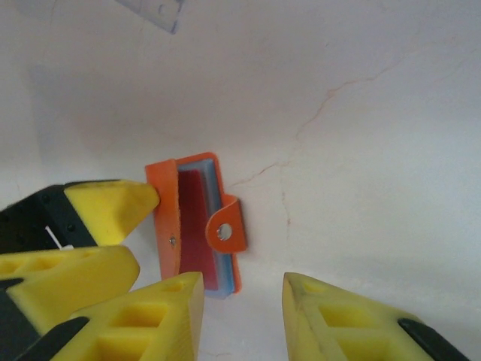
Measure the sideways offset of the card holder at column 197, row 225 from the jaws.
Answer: 0.032 m to the left, roughly.
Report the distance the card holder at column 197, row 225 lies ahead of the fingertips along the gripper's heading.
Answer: Something like 0.101 m.
